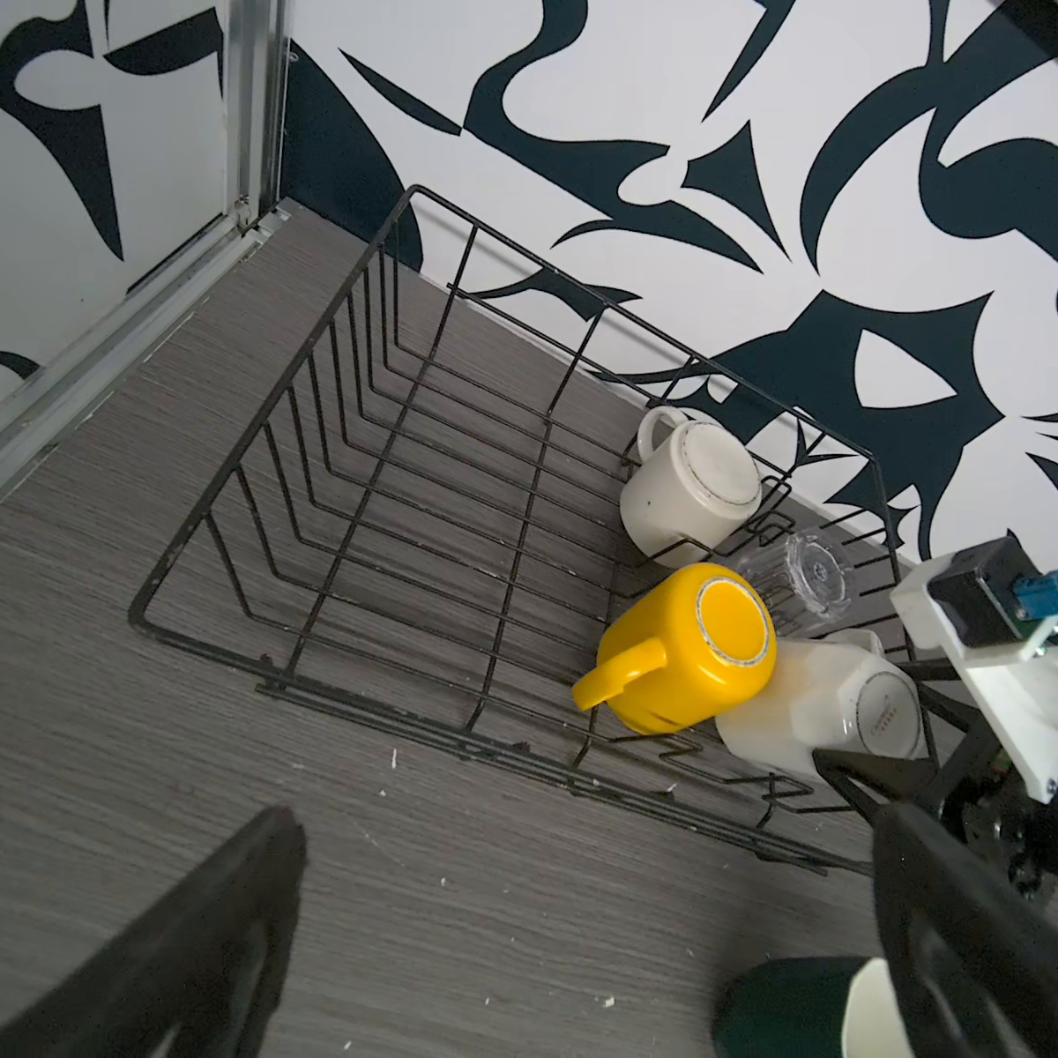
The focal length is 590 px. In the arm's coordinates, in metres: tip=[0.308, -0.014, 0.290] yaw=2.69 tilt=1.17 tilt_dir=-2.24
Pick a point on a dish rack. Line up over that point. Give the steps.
Dish rack: pixel (404, 563)
Going straight down, the gripper lands at: (329, 939)
Gap right in the image ≈ 0.000 m
Gap up in the image ≈ 0.195 m
Image right, in the arm's axes = (cos(yaw), sin(yaw)) = (cos(2.69), sin(2.69)) = (-0.900, 0.436)
Image up, in the arm's axes = (-sin(yaw), cos(yaw)) = (-0.436, -0.900)
Move = gap right · image right + gap up · image up = 0.000 · (-0.900, 0.436) + 0.195 · (-0.436, -0.900) = (-0.085, -0.176) m
Goal = tip + move = (0.308, -0.014) + (-0.085, -0.176) = (0.223, -0.190) m
Length of the move = √((-0.085)² + (-0.176)²) = 0.195 m
Lined up to begin with (within 0.02 m)? 0.195 ≥ 0.02, so no
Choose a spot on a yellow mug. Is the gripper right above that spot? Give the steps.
Yellow mug: pixel (686, 655)
Going straight down, the gripper lands at: (329, 939)
Gap right in the image ≈ 0.140 m
Gap up in the image ≈ 0.117 m
Image right, in the arm's axes = (cos(yaw), sin(yaw)) = (cos(2.69), sin(2.69)) = (-0.900, 0.436)
Image up, in the arm's axes = (-sin(yaw), cos(yaw)) = (-0.436, -0.900)
Move = gap right · image right + gap up · image up = 0.140 · (-0.900, 0.436) + 0.117 · (-0.436, -0.900) = (-0.177, -0.044) m
Goal = tip + move = (0.308, -0.014) + (-0.177, -0.044) = (0.131, -0.058) m
Length of the move = √((-0.177)² + (-0.044)²) = 0.182 m
Lined up (within 0.02 m)? 0.182 ≥ 0.02, so no
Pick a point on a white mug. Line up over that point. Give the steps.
White mug: pixel (692, 490)
Going straight down, the gripper lands at: (329, 939)
Gap right in the image ≈ 0.172 m
Gap up in the image ≈ 0.243 m
Image right, in the arm's axes = (cos(yaw), sin(yaw)) = (cos(2.69), sin(2.69)) = (-0.900, 0.436)
Image up, in the arm's axes = (-sin(yaw), cos(yaw)) = (-0.436, -0.900)
Move = gap right · image right + gap up · image up = 0.172 · (-0.900, 0.436) + 0.243 · (-0.436, -0.900) = (-0.261, -0.144) m
Goal = tip + move = (0.308, -0.014) + (-0.261, -0.144) = (0.047, -0.158) m
Length of the move = √((-0.261)² + (-0.144)²) = 0.298 m
Lined up to begin with (within 0.02 m)? 0.298 ≥ 0.02, so no
